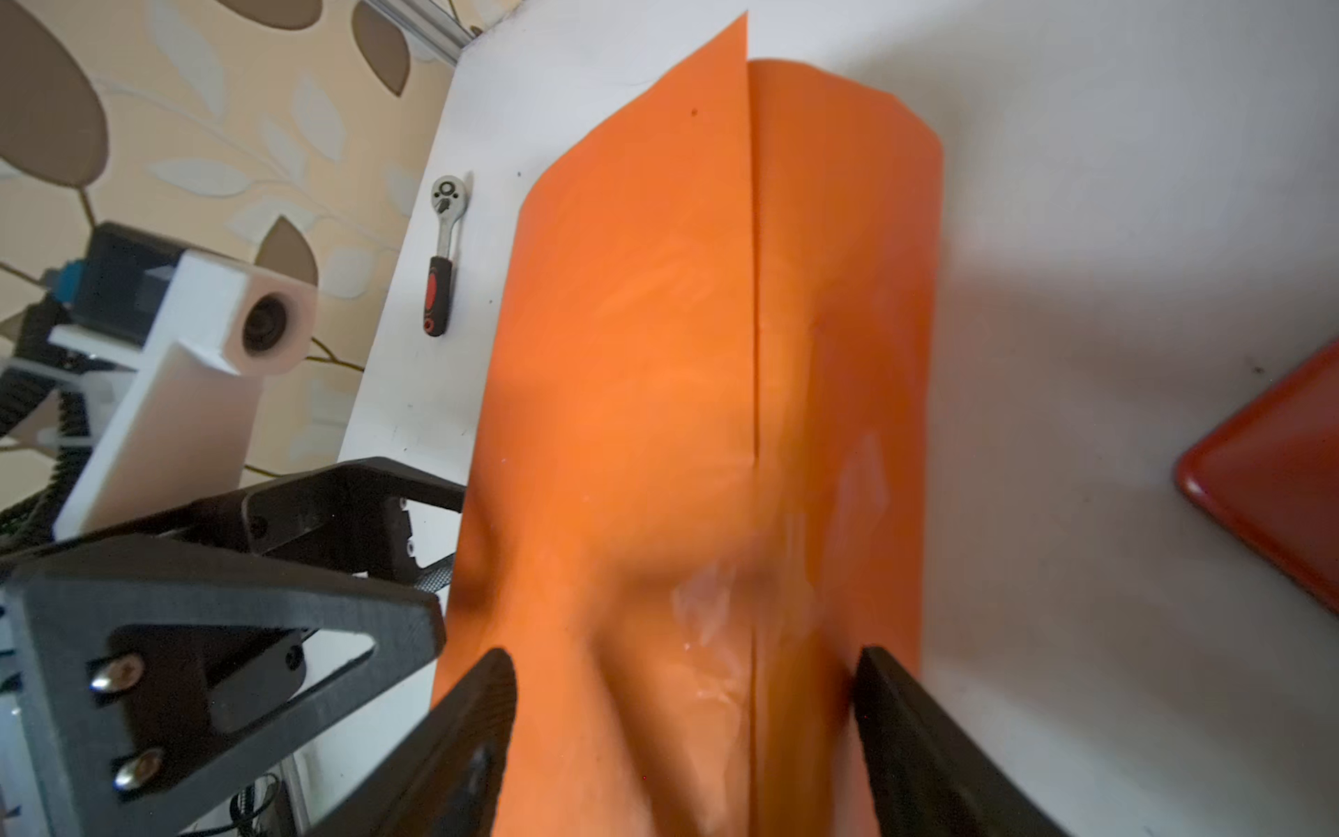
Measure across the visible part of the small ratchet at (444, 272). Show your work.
Actual size ~ 14.5 cm
Endpoints: (441, 334), (450, 176)
Size in the image = sqrt((450 - 441)**2 + (334 - 176)**2) = 158 px
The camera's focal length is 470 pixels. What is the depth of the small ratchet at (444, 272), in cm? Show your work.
Depth = focal length * actual size / size in the image = 470 * 14.5 / 158 = 43.1 cm
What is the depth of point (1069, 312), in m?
0.13
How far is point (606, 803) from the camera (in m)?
0.10
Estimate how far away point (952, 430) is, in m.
0.14
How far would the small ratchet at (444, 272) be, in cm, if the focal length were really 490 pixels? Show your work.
Depth = focal length * actual size / size in the image = 490 * 14.5 / 158 = 45.0 cm
